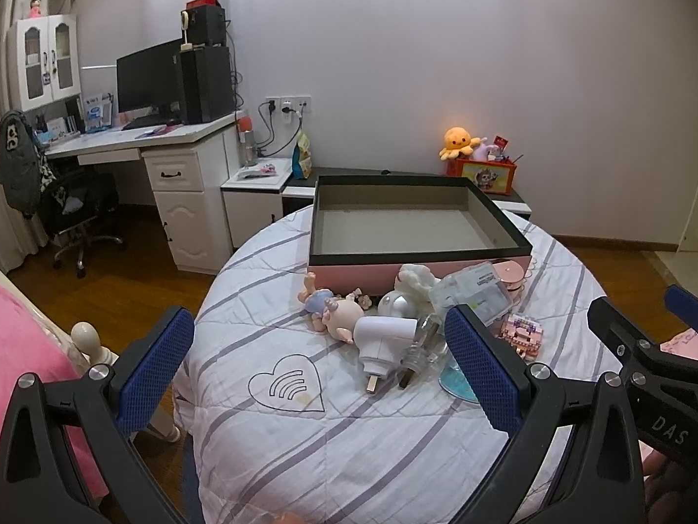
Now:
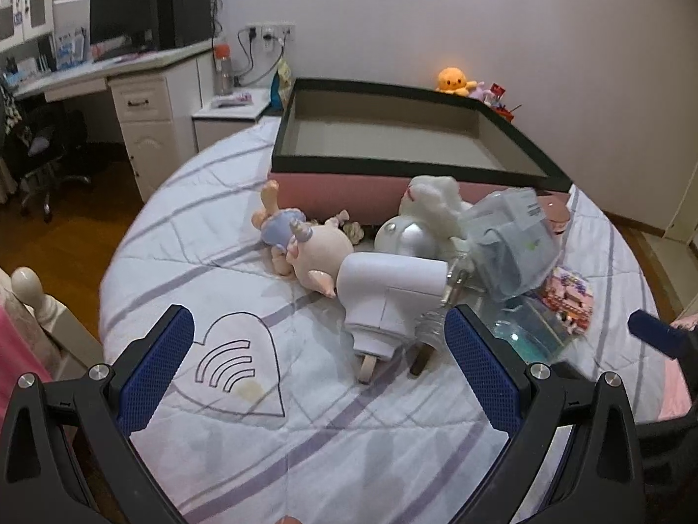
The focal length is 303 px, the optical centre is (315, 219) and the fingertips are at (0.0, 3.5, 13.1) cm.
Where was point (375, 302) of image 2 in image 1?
[375, 344]
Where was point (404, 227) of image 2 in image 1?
[395, 299]
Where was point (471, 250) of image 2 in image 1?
[437, 310]
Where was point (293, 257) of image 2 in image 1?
[327, 320]
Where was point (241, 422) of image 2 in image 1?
[298, 416]
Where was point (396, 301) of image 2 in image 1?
[387, 343]
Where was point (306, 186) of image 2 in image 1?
[333, 273]
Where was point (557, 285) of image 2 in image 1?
[509, 328]
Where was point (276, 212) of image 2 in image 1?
[314, 292]
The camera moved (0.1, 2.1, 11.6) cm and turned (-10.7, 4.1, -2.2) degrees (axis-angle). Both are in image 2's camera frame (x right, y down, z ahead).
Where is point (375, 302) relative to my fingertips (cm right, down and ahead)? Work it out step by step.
Same point in image 1: (375, 344)
Lens distortion: too large to triangulate
Estimated depth ≈ 14.1 cm
Right of the camera ≈ 2.9 cm
Down from the camera ≈ 4.0 cm
Offset = (right, down, depth) - fingertips = (2.9, 4.0, 14.1) - (0.0, 3.5, 13.1) = (2.9, 0.5, 1.0) cm
Would the fingertips close on that exact spot? maybe
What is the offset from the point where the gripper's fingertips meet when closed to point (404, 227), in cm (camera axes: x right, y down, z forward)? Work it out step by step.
Same point in image 1: (395, 299)
Lens distortion: too large to triangulate
Estimated depth ≈ 18.0 cm
Right of the camera ≈ 5.5 cm
Down from the camera ≈ 0.5 cm
Offset = (right, down, depth) - fingertips = (5.5, 0.5, 18.0) - (0.0, 3.5, 13.1) = (5.5, -3.0, 4.9) cm
Would the fingertips close on that exact spot? no
